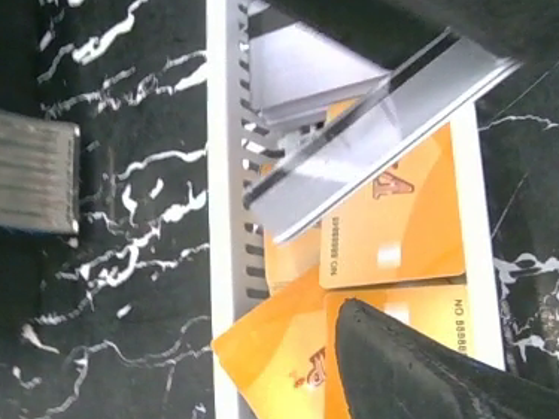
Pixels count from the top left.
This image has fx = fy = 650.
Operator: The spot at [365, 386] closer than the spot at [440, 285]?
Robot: Yes
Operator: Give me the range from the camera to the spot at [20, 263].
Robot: Approx. 36.1 cm
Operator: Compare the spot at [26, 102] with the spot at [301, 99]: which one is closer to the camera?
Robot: The spot at [301, 99]
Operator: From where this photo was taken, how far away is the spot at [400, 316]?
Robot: Approx. 24.5 cm
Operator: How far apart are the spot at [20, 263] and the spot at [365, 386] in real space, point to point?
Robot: Approx. 28.4 cm
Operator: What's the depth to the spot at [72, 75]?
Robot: Approx. 40.1 cm
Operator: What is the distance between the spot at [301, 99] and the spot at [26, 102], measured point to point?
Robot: Approx. 19.9 cm
